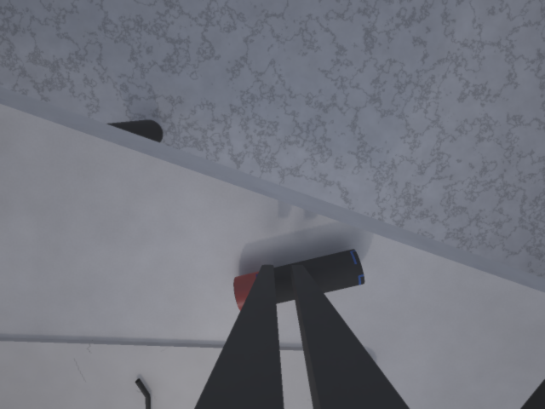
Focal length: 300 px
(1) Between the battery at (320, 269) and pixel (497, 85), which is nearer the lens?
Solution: The battery at (320, 269).
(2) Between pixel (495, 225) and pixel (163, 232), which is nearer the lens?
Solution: Pixel (163, 232).
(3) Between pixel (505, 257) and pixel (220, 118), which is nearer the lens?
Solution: Pixel (220, 118).
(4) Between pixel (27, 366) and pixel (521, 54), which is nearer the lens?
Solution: Pixel (27, 366).
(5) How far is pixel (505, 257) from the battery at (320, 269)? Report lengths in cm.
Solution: 138.9 centimeters.
